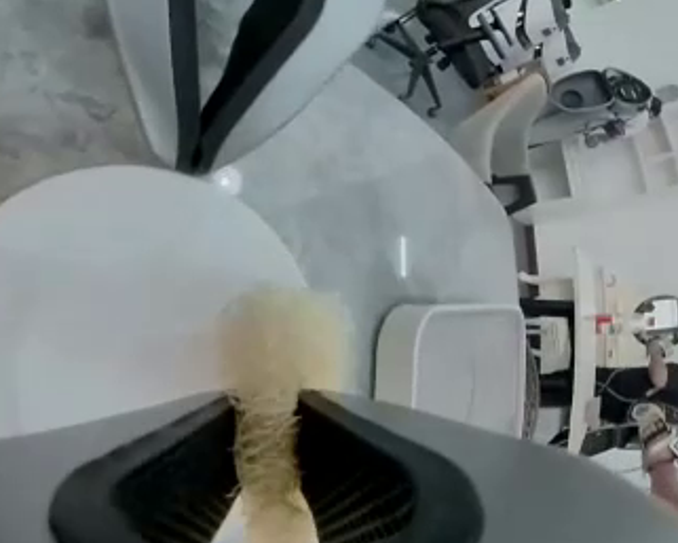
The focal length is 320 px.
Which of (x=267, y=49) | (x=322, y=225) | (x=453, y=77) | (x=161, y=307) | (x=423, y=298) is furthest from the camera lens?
(x=453, y=77)

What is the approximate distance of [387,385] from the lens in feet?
0.603

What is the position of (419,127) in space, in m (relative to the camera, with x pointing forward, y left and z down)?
(0.277, -0.077, -0.129)

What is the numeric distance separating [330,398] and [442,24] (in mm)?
1867

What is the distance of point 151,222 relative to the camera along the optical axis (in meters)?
0.106

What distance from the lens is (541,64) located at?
8.334ft

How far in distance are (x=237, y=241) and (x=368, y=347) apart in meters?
0.108

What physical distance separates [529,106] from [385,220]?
0.859 m

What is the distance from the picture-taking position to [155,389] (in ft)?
0.348

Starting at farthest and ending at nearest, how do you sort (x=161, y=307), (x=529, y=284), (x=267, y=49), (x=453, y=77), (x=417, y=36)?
1. (x=529, y=284)
2. (x=453, y=77)
3. (x=417, y=36)
4. (x=161, y=307)
5. (x=267, y=49)

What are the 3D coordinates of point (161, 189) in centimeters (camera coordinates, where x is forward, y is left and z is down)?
(10.8, 6.8, -3.1)

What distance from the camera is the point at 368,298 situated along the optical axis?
0.201 m

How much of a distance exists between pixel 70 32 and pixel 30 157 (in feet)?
0.207

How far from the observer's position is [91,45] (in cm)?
9.0

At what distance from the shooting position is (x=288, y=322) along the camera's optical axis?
0.418ft

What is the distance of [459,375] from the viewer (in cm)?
26.4

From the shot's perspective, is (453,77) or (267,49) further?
(453,77)

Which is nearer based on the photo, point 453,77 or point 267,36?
point 267,36

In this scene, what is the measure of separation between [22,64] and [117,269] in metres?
0.095

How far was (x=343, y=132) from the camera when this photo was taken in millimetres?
199

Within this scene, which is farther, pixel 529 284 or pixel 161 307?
pixel 529 284

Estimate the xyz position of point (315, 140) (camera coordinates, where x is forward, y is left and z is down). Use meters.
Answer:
(0.181, 0.012, -0.078)

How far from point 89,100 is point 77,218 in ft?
0.172
